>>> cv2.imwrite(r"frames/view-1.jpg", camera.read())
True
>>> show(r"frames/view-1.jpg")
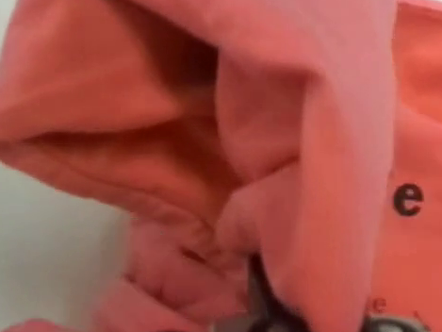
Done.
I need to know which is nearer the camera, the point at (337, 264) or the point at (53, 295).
the point at (337, 264)
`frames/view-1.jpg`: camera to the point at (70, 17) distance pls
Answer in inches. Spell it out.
seven inches
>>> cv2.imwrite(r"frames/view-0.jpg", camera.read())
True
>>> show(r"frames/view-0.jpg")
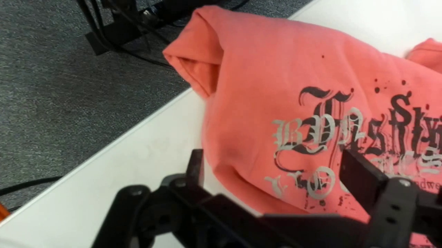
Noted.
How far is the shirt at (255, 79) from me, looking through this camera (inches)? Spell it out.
seven inches
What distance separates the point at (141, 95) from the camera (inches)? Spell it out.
thirty-four inches
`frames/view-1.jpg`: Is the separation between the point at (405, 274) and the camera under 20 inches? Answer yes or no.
yes
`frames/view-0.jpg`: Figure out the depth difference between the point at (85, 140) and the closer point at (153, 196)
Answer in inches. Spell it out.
thirty inches
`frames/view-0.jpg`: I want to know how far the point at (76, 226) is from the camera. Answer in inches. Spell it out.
nine inches
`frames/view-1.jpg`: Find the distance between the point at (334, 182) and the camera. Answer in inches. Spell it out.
five inches
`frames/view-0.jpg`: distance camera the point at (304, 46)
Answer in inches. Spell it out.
eight inches
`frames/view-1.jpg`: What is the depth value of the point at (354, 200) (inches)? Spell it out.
five inches
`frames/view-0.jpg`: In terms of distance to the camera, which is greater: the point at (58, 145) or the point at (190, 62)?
the point at (58, 145)
